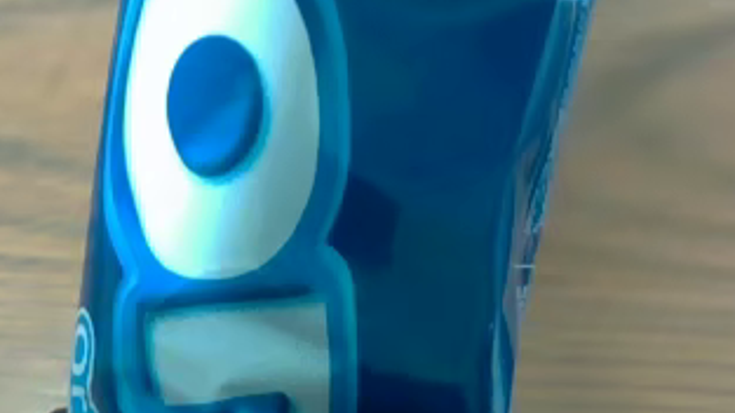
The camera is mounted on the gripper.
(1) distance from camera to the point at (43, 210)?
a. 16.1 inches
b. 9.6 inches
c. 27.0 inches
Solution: b
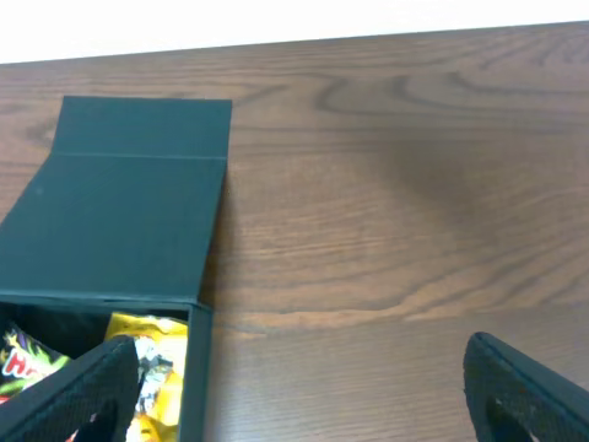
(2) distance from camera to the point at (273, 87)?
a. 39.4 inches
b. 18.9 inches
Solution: b
